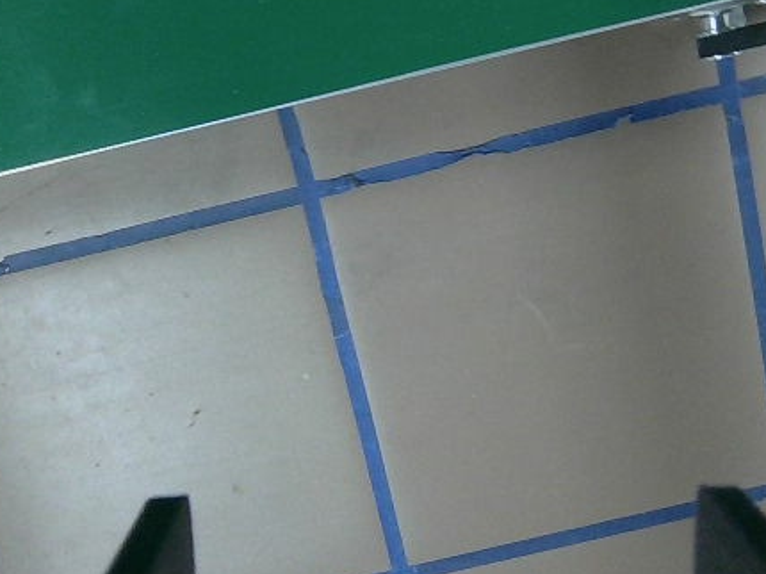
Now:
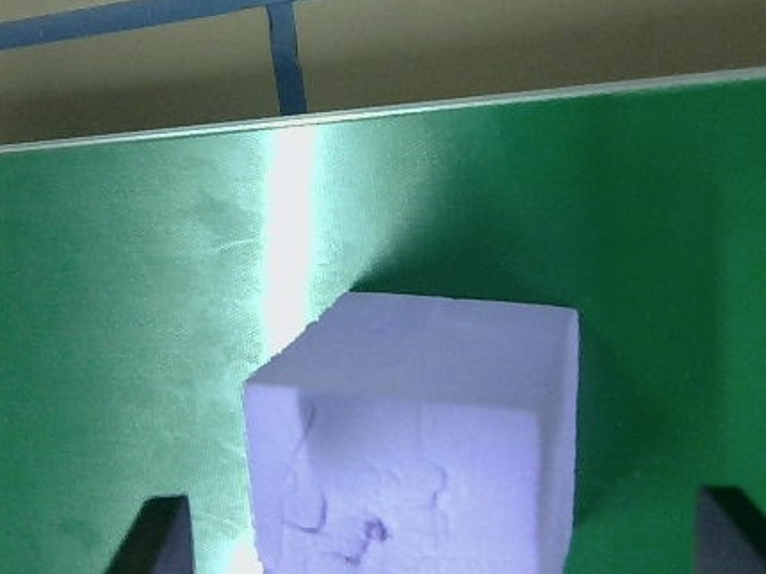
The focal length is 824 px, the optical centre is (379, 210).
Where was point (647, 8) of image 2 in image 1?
out of view
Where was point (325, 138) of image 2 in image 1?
out of view
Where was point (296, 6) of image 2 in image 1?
out of view
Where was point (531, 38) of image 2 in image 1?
out of view
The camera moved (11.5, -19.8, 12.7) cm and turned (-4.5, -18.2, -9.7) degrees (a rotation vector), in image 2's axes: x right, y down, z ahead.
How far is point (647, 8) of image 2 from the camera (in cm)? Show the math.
Same point in image 1: out of view, so can't triangulate
Depth by eye ~ 24.0 cm
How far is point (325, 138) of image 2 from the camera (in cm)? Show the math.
Same point in image 1: out of view, so can't triangulate
Depth by eye ~ 20.7 cm
